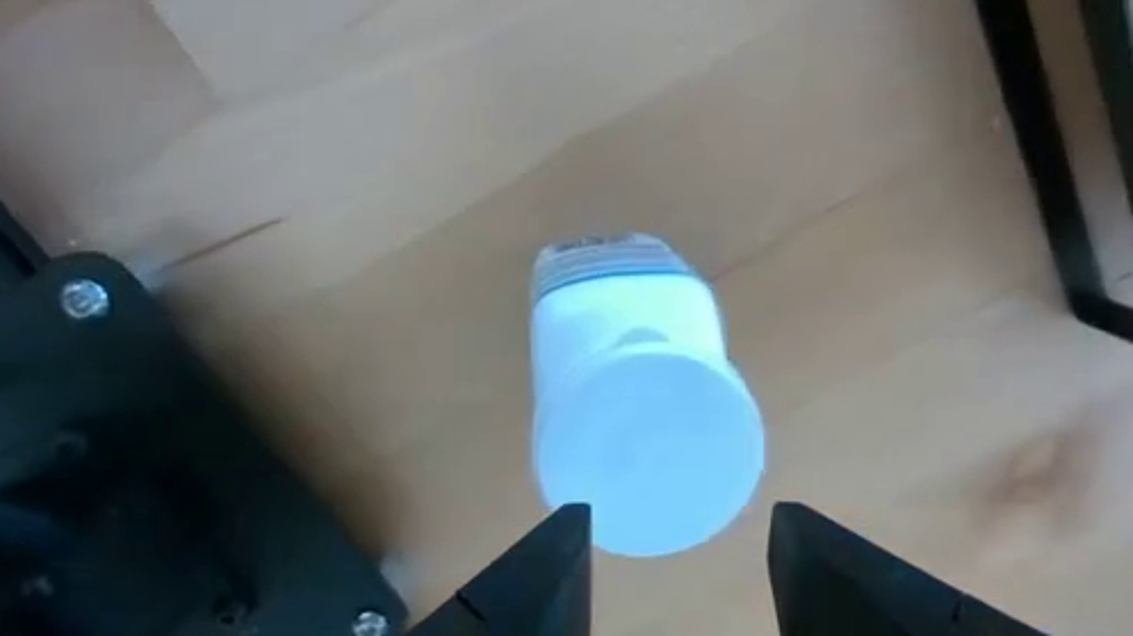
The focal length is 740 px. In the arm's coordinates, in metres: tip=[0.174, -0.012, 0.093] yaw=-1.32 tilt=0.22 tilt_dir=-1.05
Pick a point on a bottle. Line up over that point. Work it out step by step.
Bottle: at (637, 416)
Where the gripper would land: (647, 502)
Gap right in the picture ~ -0.001 m
Gap up in the picture ~ 0.016 m
Picture right, in the arm's axes = (cos(yaw), sin(yaw)) = (cos(-1.32), sin(-1.32)) = (0.248, -0.969)
Picture up, in the arm's axes = (-sin(yaw), cos(yaw)) = (0.969, 0.248)
Move = gap right * picture right + gap up * picture up = -0.001 * (0.248, -0.969) + 0.016 * (0.969, 0.248) = (0.015, 0.005) m
Target = tip + move = (0.174, -0.012) + (0.015, 0.005) = (0.189, -0.007) m
Distance to move = sqrt(0.015**2 + 0.005**2) = 0.016 m
Lined up before the move (within 0.02 m)? 0.016 < 0.02, so yes
